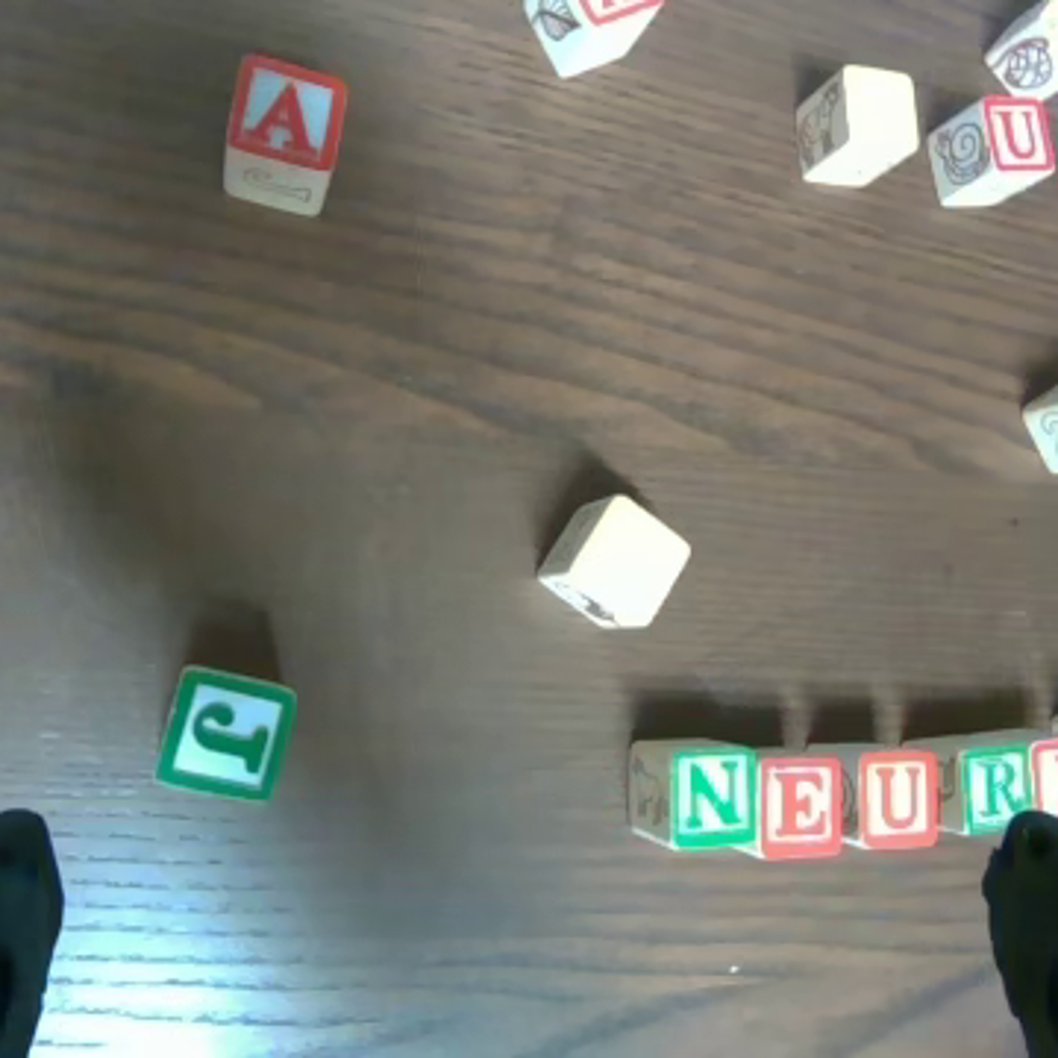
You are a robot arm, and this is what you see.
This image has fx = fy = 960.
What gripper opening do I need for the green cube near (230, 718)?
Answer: Around 30 millimeters
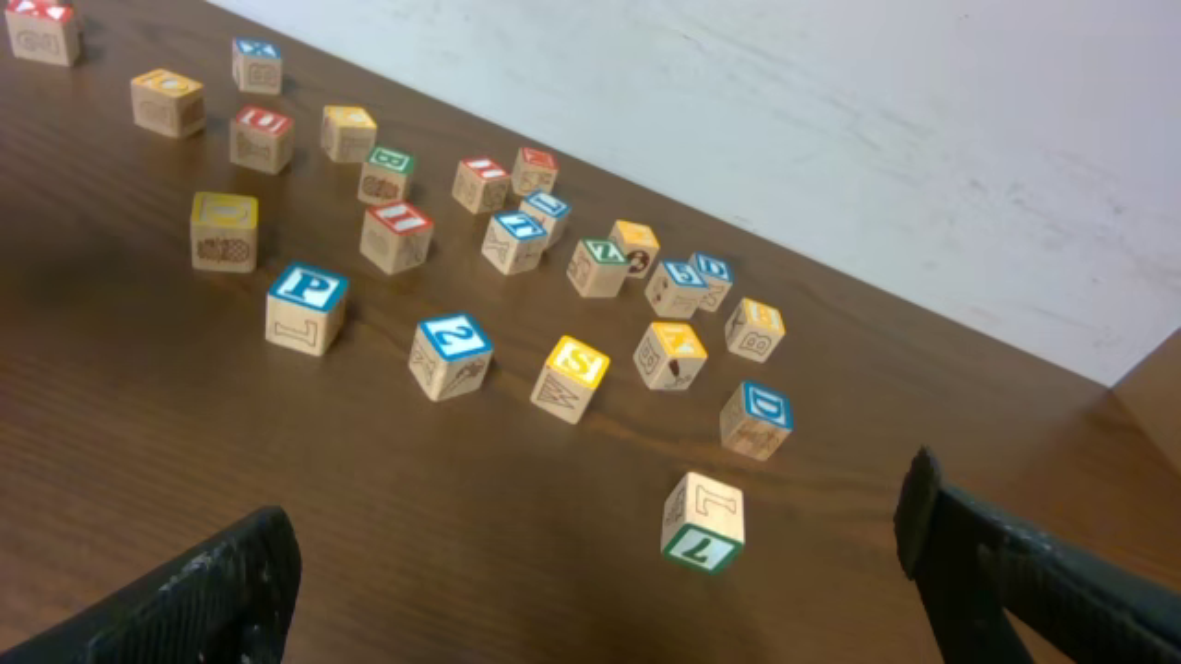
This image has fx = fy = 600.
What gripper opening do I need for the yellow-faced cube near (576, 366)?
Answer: Around 28 millimeters
